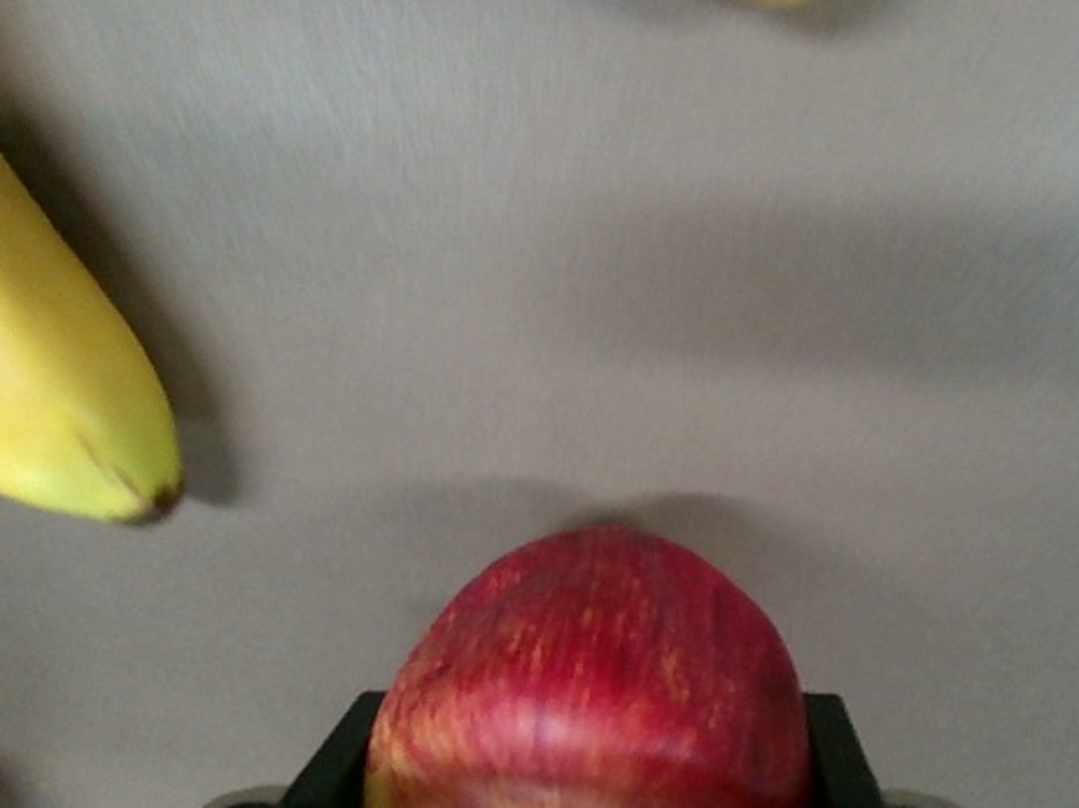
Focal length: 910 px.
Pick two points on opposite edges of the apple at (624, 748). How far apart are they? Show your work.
Physical span ≈ 6.2 cm
Edges: (369, 748), (807, 748)
Span in the image = 807 − 369 = 438 px
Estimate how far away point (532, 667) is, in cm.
12.3
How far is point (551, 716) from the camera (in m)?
0.12
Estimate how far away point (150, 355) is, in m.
0.18
